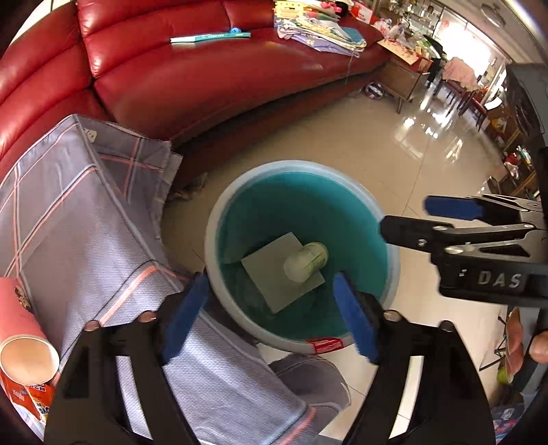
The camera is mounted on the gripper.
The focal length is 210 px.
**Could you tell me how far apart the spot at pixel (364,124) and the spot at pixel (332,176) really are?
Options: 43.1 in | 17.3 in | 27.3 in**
43.1 in

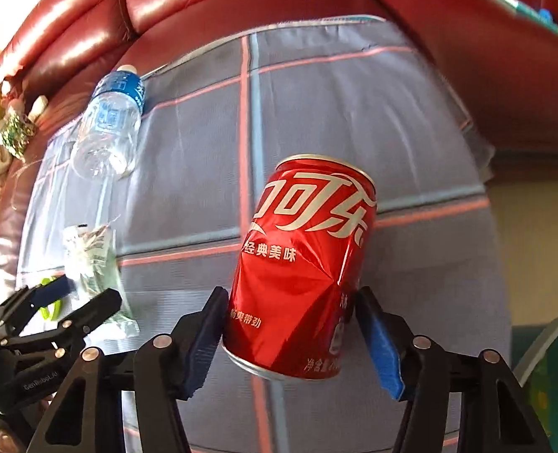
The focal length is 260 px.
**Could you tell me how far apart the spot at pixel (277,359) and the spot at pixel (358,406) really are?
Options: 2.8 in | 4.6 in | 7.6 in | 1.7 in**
2.8 in

